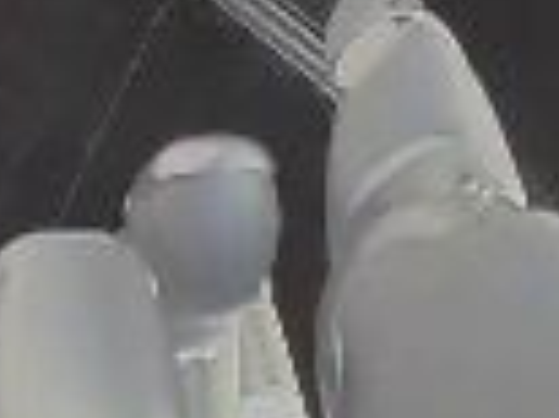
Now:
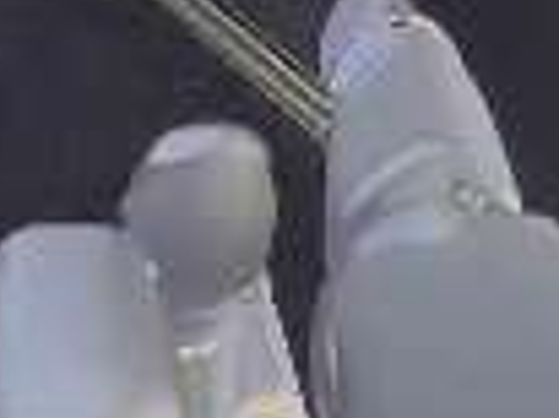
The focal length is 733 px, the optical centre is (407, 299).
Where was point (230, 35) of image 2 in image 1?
out of view
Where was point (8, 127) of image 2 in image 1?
out of view
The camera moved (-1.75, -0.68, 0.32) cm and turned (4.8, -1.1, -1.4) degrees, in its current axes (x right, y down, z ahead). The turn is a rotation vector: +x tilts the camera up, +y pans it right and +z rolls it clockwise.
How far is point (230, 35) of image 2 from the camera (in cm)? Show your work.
Match in image 1: out of view, so can't triangulate
Estimated depth ≈ 92.3 cm
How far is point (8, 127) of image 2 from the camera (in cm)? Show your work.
Match in image 1: out of view, so can't triangulate
Estimated depth ≈ 74.3 cm
